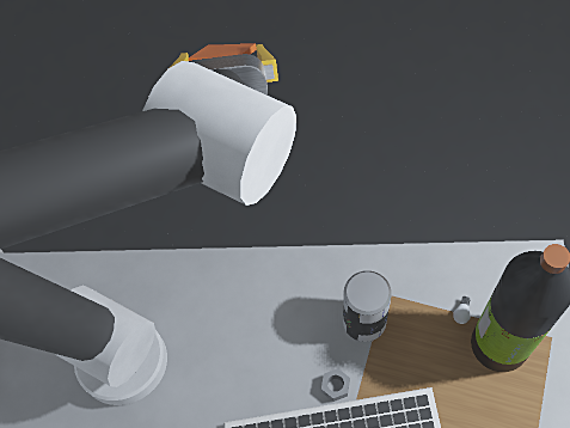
camera to the nut at pixel (x=335, y=375) distance pls
A rough figure will do.
1030 mm.
Between the surface at (x=173, y=157) and the surface at (x=233, y=41), which is at greater depth?
The surface at (x=233, y=41).
Camera distance of the surface at (x=377, y=157)? A rough figure will do.
1942 mm.
Estimate the distance from the camera to the surface at (x=337, y=416). A rough figure will do.
1004 mm.
Which of the surface at (x=335, y=267) and the surface at (x=189, y=103) is at the greater distance from the camera?
The surface at (x=335, y=267).
